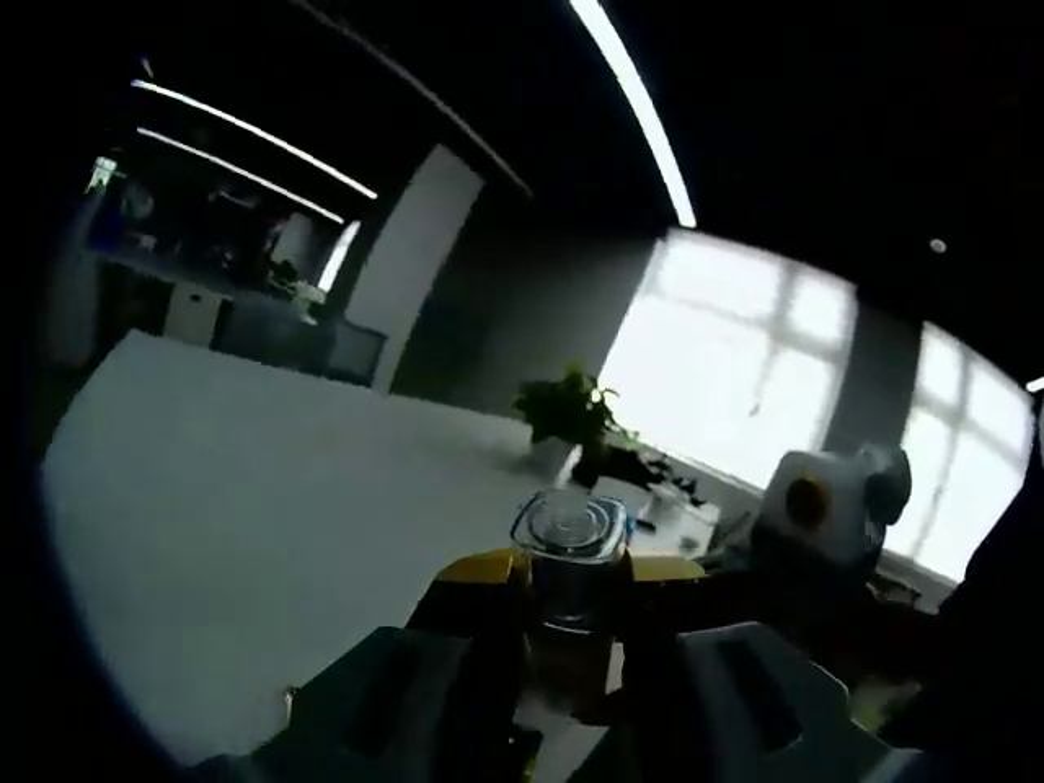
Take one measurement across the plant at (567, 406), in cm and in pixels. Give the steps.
Real size ~ 23.2 cm
Edge pixels: (557, 380), (583, 445)
Size in pixels = sqrt((583 - 557)**2 + (445 - 380)**2) = 70 px
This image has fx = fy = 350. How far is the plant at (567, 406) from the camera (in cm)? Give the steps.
Depth = focal length * real size / size in pixels = 350 * 23.2 / 70 = 116.0 cm
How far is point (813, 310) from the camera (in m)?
2.06
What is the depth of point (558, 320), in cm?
276.3
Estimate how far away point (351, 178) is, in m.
3.05
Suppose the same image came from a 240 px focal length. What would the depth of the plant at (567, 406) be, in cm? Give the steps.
Depth = focal length * real size / size in pixels = 240 * 23.2 / 70 = 79.5 cm
